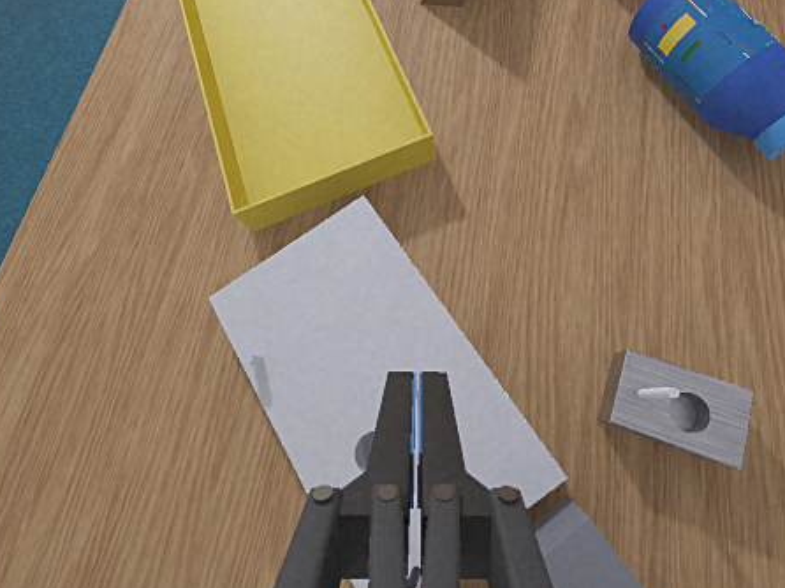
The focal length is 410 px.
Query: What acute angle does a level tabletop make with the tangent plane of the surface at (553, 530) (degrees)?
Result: ~90 deg.
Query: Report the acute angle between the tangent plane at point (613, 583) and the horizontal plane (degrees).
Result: ~0 deg.
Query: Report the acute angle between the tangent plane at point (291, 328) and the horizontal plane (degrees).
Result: ~0 deg.
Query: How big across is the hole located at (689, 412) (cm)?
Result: ~1.9 centimetres.
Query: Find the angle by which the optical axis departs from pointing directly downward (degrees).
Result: ~18 deg.
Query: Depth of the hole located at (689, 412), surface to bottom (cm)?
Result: ~1.4 centimetres.
